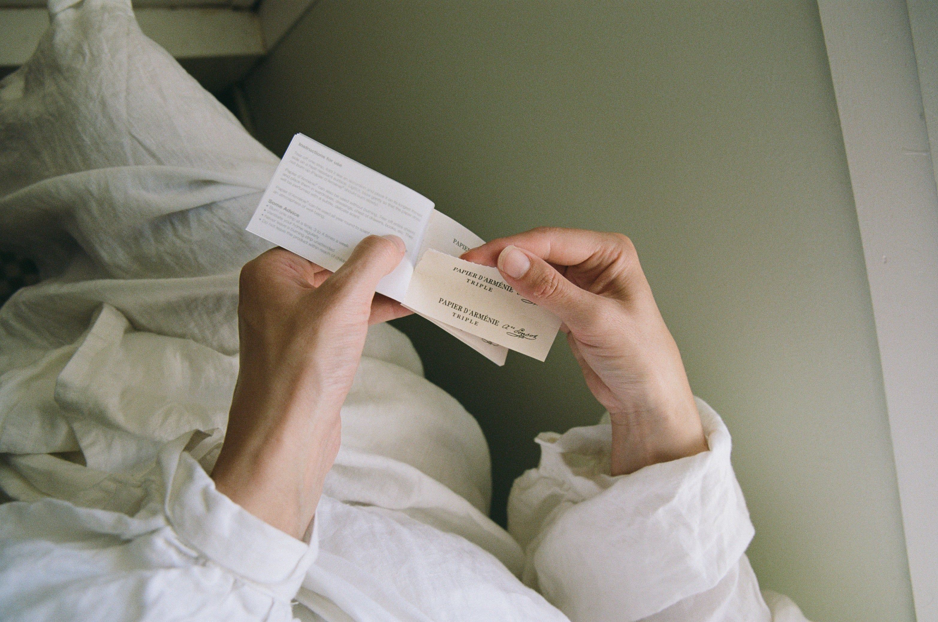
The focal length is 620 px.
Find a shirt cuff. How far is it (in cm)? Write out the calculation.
Position in the image: (231, 530)
Endpoints: (159, 461), (300, 583)
Apparent size = √((300 − 159)² + (583 − 461)²) = 186 px
True size ≈ 8.1 cm
Depth = focal length × true size ÷ apparent size = 620 × 8.1 ÷ 186 = 27.0 cm
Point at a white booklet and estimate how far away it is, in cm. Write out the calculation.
Position in the image: (431, 261)
Endpoints: (276, 174), (549, 345)
Apparent size = √((549 − 276)² + (345 − 174)²) = 322 px
True size ≈ 19.3 cm
Depth = focal length × true size ÷ apparent size = 620 × 19.3 ÷ 322 = 37.2 cm
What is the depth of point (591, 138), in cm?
44.6
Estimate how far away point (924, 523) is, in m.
0.351
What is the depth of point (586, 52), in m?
0.432
